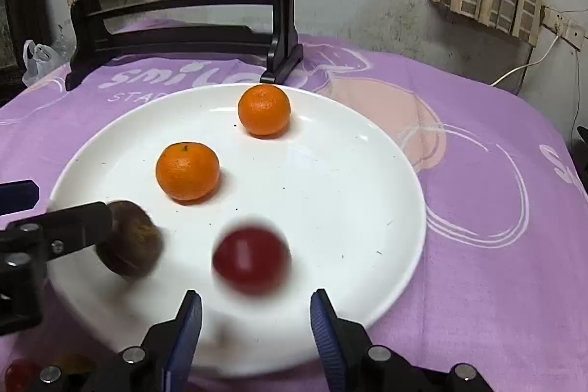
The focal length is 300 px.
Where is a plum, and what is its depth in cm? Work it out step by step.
Position in the image: (250, 261)
Edge pixels: (231, 287), (274, 232)
Apparent size = √((274 − 231)² + (287 − 232)²) = 70 px
True size ≈ 3.5 cm
Depth = focal length × true size / apparent size = 300 × 3.5 / 70 = 15.0 cm
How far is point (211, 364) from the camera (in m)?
0.109
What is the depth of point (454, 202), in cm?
19.8
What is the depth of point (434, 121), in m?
0.261
